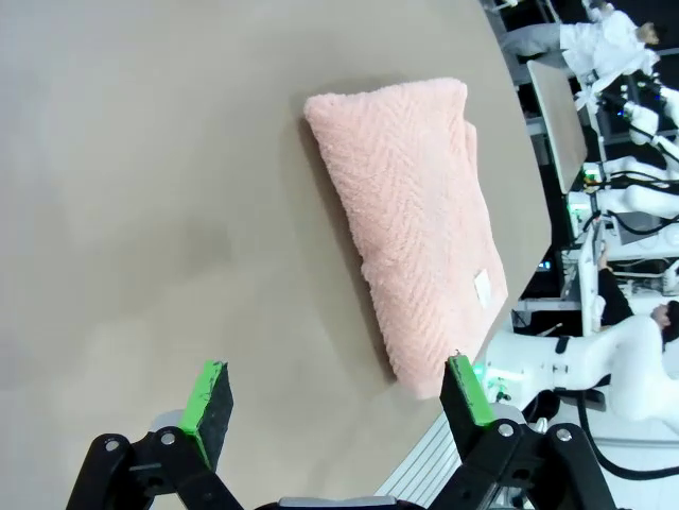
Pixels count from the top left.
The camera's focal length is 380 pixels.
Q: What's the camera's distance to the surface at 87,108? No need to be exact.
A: ~18cm.
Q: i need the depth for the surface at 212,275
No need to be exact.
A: ~24cm.
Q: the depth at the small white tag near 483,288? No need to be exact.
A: ~38cm.
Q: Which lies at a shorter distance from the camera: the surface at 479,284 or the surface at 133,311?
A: The surface at 133,311.
